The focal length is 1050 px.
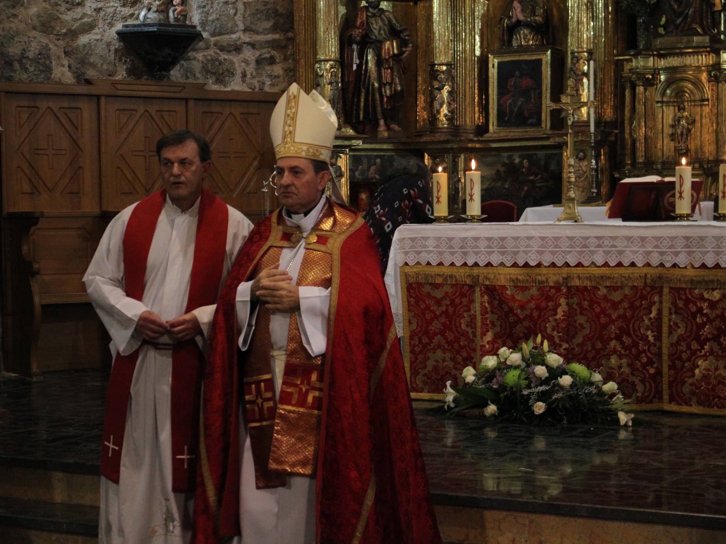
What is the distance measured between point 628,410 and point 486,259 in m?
1.09

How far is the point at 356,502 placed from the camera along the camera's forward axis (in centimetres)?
320

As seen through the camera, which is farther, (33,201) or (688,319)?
(33,201)

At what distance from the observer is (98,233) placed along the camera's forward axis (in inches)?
317

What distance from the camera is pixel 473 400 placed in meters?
5.47

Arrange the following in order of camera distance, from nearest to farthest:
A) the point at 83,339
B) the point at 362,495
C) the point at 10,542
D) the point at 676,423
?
the point at 362,495 < the point at 10,542 < the point at 676,423 < the point at 83,339

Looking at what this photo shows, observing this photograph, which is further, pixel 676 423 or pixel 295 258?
pixel 676 423

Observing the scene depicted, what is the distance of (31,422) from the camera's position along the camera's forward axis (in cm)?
559

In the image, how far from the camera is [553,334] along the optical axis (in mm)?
5571

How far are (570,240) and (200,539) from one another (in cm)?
287

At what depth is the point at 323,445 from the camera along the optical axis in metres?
3.22

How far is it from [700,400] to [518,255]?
1.19m

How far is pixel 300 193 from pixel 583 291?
2607 mm

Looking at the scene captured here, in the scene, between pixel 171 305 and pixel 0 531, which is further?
pixel 0 531

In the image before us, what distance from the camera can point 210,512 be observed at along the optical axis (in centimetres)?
333

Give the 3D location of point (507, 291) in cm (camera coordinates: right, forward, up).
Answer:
(78, 564, -10)

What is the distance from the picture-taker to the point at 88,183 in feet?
26.7

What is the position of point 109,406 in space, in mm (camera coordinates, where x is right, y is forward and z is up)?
(-881, 3655, -467)

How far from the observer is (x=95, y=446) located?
16.0 feet

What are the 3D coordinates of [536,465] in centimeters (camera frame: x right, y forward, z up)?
(73, 440, -81)

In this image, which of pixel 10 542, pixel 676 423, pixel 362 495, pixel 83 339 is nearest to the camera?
pixel 362 495

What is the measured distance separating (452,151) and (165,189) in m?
5.88

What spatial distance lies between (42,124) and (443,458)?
4.84m
